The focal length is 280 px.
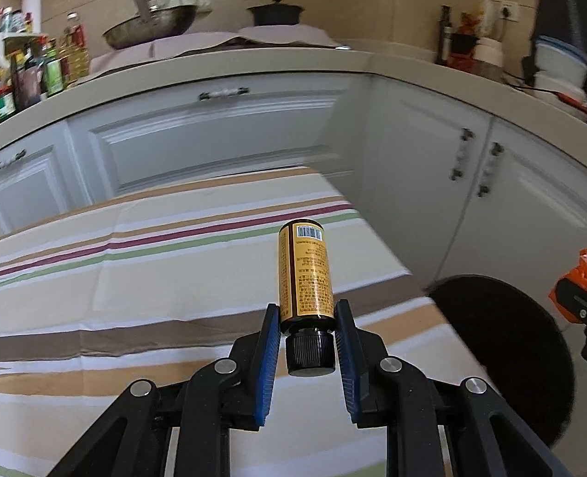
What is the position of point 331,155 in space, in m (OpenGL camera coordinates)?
(0.113, 0.247, -0.810)

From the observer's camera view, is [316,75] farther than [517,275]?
Yes

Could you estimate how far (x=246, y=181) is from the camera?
390mm

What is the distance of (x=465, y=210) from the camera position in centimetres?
53.2

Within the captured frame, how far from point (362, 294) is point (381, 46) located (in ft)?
2.85

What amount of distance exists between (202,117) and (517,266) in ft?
2.49

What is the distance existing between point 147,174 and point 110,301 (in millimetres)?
513

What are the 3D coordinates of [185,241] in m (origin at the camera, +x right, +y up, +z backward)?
(-0.115, -0.003, -0.286)

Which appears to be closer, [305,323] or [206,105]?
[305,323]

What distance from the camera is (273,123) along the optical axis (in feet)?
2.25

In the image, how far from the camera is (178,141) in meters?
0.62

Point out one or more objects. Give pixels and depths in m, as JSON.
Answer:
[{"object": "bin", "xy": [511, 348], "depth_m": 0.316}, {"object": "yellow bottle", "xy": [306, 273], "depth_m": 0.118}, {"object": "striped table", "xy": [119, 302], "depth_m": 0.217}, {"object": "black cap", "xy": [309, 351], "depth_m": 0.102}]

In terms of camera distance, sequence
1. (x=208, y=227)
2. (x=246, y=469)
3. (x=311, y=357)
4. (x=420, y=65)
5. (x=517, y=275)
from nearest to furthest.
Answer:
(x=311, y=357) < (x=246, y=469) < (x=208, y=227) < (x=517, y=275) < (x=420, y=65)

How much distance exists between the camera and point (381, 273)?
0.25 metres

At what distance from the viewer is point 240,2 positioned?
83.3 cm

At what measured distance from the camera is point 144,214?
327mm

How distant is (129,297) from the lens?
223 millimetres
